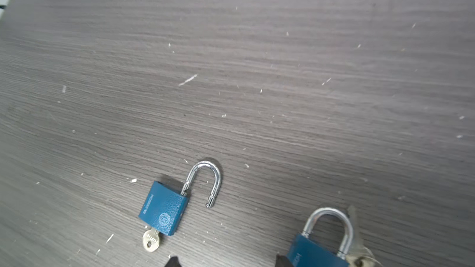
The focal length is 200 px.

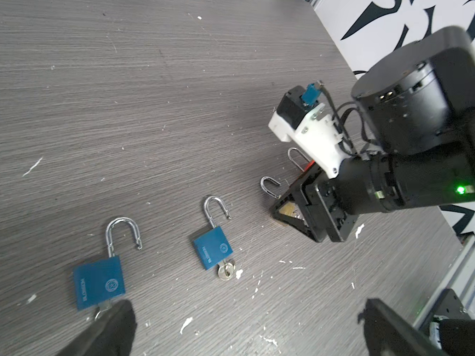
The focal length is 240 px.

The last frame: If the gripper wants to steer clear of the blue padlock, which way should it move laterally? right
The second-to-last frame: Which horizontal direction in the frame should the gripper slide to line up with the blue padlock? left
